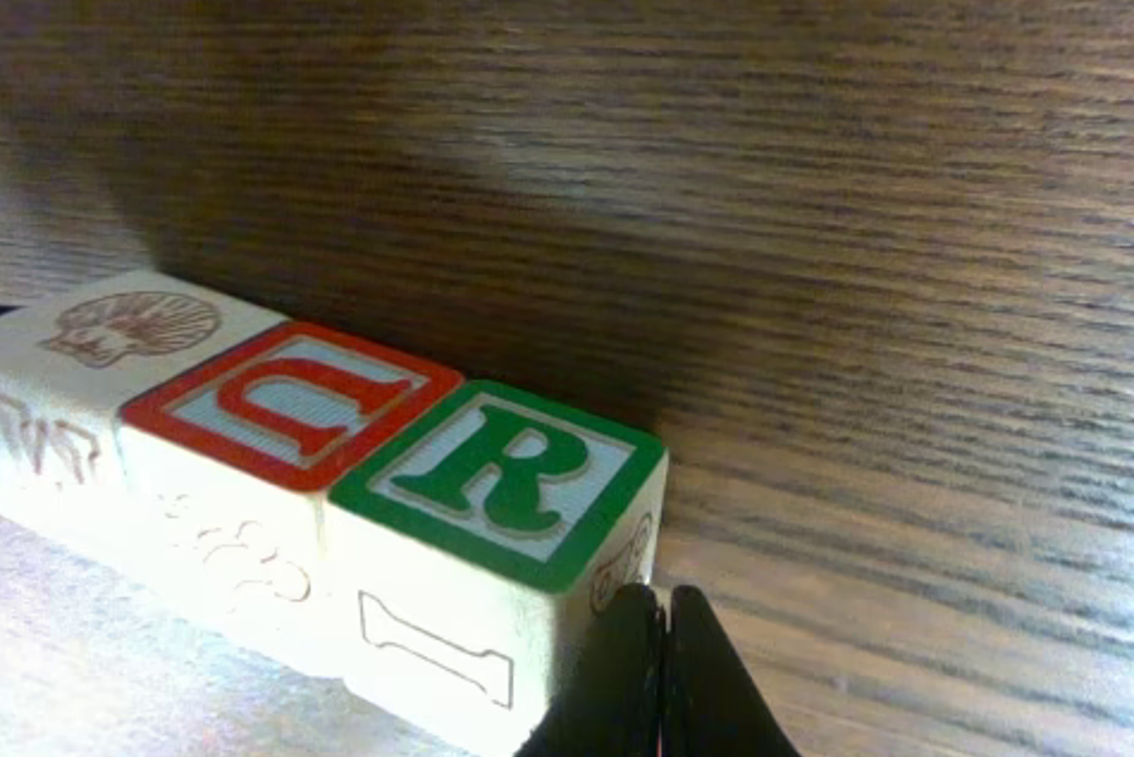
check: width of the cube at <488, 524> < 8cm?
Yes

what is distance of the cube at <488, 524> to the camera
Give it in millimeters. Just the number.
81

